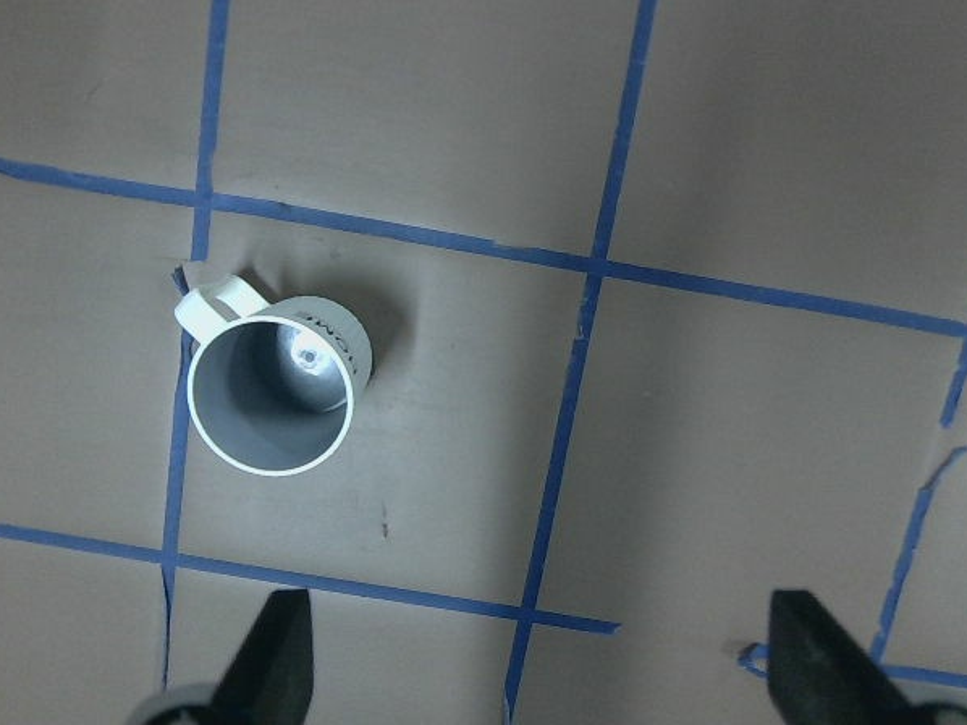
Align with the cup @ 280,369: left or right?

left

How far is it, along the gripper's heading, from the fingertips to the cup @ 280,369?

30.7 cm

